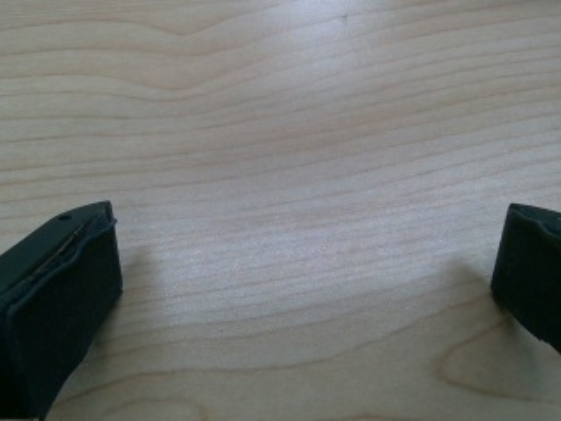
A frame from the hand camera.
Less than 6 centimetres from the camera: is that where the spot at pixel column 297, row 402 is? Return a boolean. false
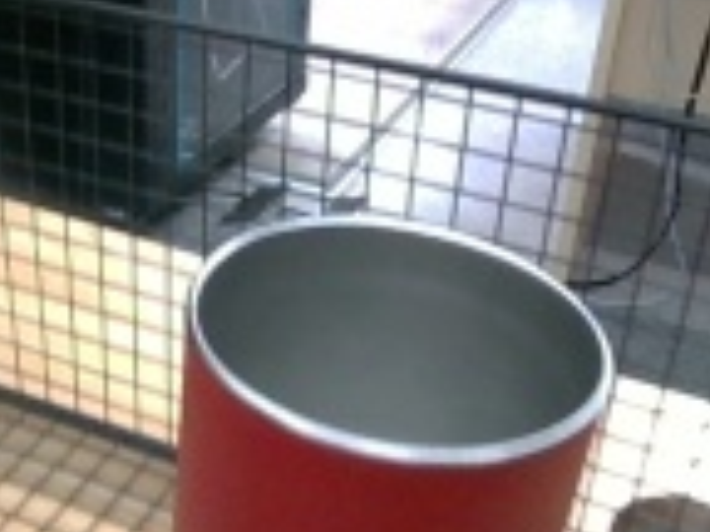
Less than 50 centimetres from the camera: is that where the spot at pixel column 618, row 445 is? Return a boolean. true
